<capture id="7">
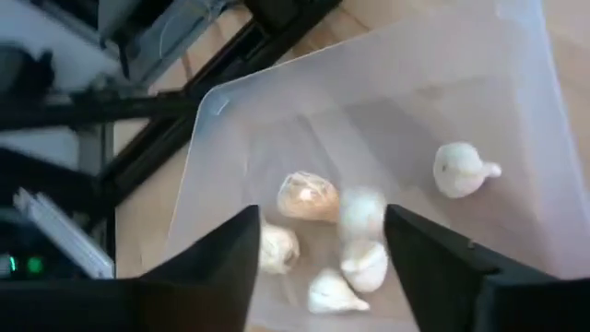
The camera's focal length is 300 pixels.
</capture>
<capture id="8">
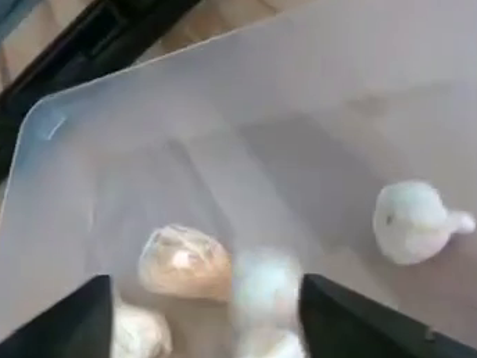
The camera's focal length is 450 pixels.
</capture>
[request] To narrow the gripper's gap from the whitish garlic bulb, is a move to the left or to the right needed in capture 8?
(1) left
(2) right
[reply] 2
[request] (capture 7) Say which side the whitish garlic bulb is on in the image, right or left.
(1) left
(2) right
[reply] 2
